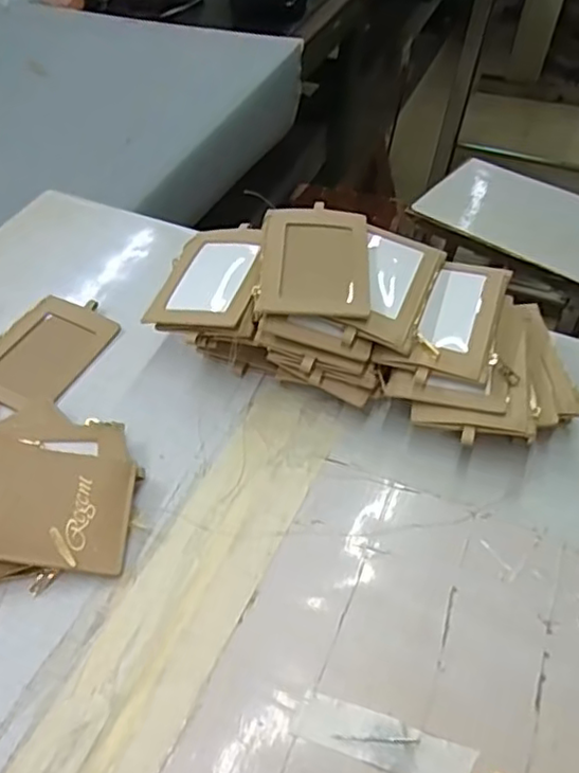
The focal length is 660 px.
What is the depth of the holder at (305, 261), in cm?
45.9
